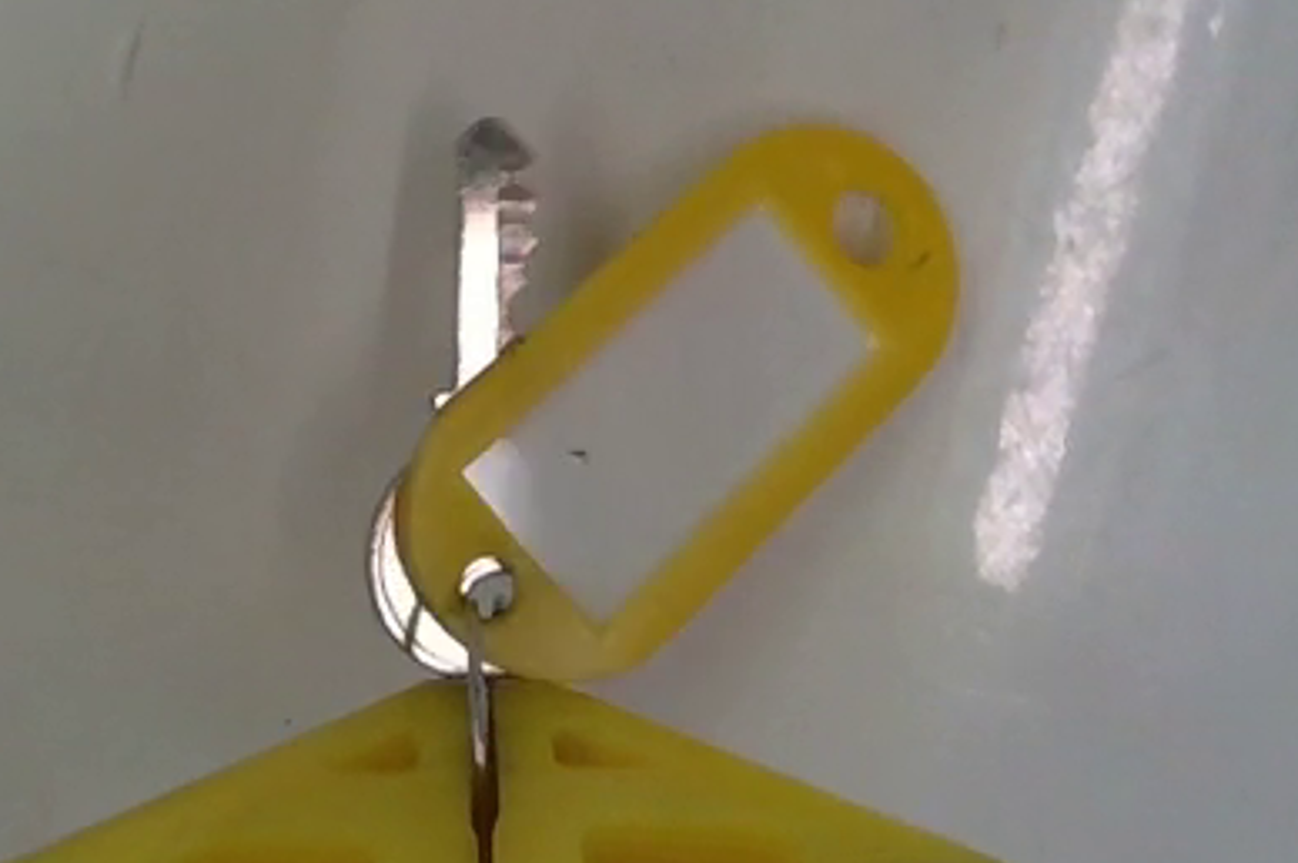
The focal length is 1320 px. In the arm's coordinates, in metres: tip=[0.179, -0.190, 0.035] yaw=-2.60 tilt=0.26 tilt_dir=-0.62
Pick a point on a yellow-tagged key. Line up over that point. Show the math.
Yellow-tagged key: pixel (647, 433)
Spot straight below the gripper: (513, 612)
Gap right in the picture: about 0.012 m
Gap up in the picture: about 0.021 m
Picture right, in the arm's axes = (cos(yaw), sin(yaw)) = (cos(-2.60), sin(-2.60)) = (-0.857, -0.516)
Picture up, in the arm's axes = (-sin(yaw), cos(yaw)) = (0.516, -0.857)
Move = gap right * picture right + gap up * picture up = 0.012 * (-0.857, -0.516) + 0.021 * (0.516, -0.857) = (0.001, -0.024) m
Target = tip + move = (0.179, -0.190) + (0.001, -0.024) = (0.180, -0.214) m
Length of the move = sqrt(0.001^2 + (-0.024)^2) = 0.024 m
Lined up before the move (within 0.02 m)? 0.024 >= 0.02, so no
